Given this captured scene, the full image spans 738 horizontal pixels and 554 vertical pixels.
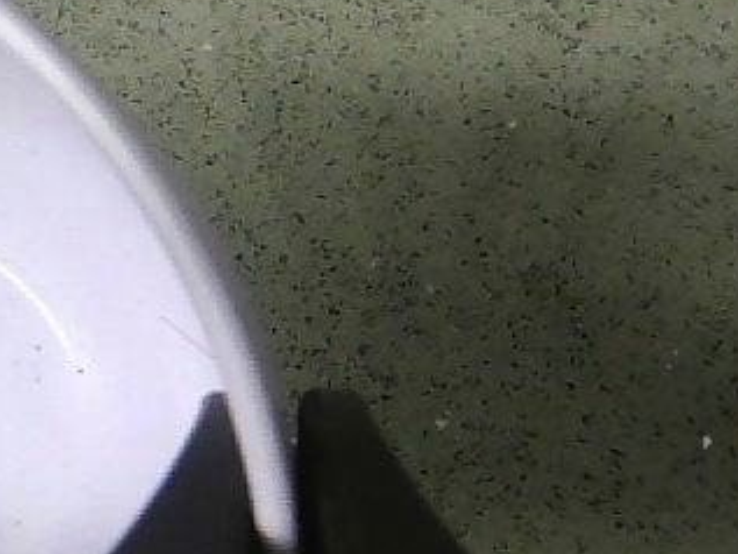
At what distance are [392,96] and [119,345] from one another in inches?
8.87

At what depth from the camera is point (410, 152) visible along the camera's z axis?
35.6 cm

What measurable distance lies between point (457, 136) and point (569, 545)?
0.404 ft

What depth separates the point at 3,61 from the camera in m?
0.134

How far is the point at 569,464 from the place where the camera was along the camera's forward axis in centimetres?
33.5

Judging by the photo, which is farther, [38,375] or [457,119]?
[457,119]

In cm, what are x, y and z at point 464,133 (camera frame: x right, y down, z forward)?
(3.0, -4.4, 35.7)

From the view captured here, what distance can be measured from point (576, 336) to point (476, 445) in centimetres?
4.3

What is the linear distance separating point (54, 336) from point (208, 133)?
0.212m

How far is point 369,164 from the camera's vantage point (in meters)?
0.355

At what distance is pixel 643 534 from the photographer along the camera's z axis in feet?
1.086

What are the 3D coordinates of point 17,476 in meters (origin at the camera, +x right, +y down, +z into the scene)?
(-0.047, 0.027, 0.155)

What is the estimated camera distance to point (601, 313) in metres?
0.344

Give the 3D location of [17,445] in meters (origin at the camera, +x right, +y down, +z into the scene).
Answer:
(-0.047, 0.023, 0.155)

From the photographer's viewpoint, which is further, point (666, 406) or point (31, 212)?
point (666, 406)

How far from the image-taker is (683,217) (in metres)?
0.350

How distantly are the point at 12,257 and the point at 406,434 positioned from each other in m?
0.201

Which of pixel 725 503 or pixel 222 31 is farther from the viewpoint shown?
pixel 222 31

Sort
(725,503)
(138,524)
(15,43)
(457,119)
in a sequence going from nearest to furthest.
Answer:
(138,524) < (15,43) < (725,503) < (457,119)

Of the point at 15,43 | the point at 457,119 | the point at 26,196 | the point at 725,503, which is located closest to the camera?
the point at 15,43

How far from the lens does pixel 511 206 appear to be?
0.352 m

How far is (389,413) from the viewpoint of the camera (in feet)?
1.111

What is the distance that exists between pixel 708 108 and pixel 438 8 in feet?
0.288
